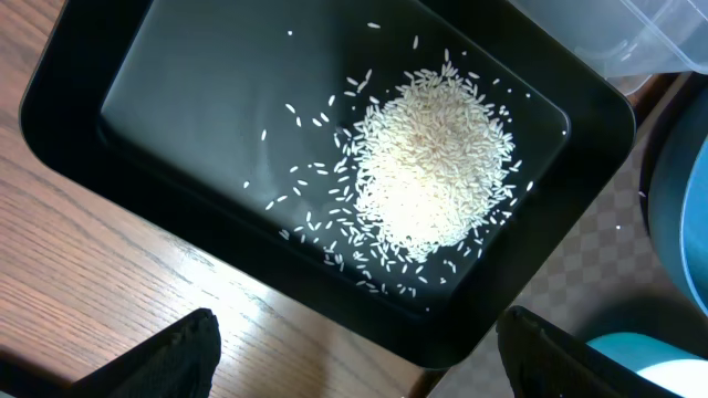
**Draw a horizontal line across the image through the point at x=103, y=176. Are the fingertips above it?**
No.

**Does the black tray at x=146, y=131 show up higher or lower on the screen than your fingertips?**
The black tray at x=146, y=131 is higher in the image.

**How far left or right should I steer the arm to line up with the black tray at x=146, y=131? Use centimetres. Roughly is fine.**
About 12 centimetres left.

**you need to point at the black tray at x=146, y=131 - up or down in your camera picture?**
Shift up, then it points at the black tray at x=146, y=131.

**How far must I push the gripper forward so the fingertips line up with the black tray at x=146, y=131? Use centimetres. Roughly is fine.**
Approx. 13 centimetres.

